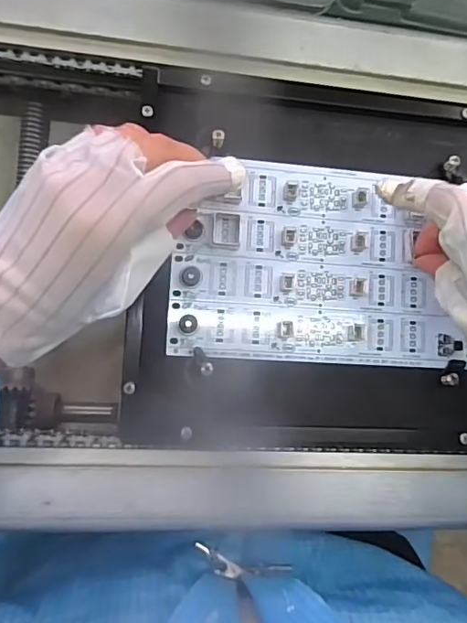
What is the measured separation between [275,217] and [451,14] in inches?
7.32

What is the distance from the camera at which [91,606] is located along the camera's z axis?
0.906 ft

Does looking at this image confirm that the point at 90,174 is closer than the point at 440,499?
Yes

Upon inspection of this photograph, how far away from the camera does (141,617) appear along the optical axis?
0.866ft

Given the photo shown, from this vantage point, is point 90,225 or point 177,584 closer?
point 90,225

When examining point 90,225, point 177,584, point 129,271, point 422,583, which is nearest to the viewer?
point 90,225

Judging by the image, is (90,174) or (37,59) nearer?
(90,174)

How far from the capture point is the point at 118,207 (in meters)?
0.23

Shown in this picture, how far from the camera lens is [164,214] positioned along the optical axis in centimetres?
24.0

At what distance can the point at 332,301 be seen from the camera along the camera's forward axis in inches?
13.37

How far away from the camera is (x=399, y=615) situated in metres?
0.28

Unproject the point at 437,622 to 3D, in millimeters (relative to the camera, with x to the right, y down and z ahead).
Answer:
(109, 166, 277)

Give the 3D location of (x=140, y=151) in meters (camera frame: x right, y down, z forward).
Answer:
(-0.043, -0.074, 0.240)

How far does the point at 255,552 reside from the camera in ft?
1.16

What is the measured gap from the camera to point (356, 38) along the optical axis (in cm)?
34.6

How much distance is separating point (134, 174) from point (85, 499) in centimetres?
18.7

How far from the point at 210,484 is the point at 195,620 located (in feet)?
0.25

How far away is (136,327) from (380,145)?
0.21 meters

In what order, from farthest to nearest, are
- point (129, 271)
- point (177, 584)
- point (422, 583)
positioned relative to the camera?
point (422, 583) → point (177, 584) → point (129, 271)

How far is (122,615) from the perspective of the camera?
26.8 centimetres

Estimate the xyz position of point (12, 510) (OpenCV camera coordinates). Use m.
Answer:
(-0.123, 0.110, 0.292)

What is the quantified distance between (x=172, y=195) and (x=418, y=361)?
0.676 ft

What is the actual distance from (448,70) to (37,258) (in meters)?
0.30
